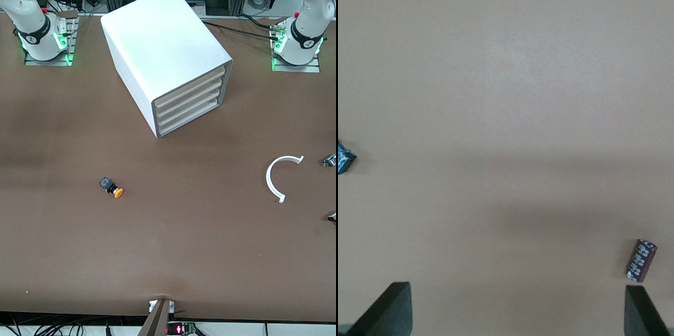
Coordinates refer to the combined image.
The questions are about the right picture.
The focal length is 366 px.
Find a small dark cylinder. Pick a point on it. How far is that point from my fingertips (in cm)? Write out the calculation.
Where the fingertips would meet: at (521, 294), depth: about 16.4 cm
Small dark cylinder: at (643, 260), depth: about 55.8 cm
Forward = object depth - fingertip depth = 55.8 - 16.4 = 39.4 cm
Right of the fingertips: about 16.1 cm
Down from the fingertips: about 9.2 cm
Straight-line distance = sqrt(forward^2 + right^2 + down^2) = sqrt(39.4^2 + 16.1^2 + 9.2^2) = 43.5 cm
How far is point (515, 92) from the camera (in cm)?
54.6
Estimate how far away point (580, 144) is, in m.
0.557
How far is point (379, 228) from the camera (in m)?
0.580
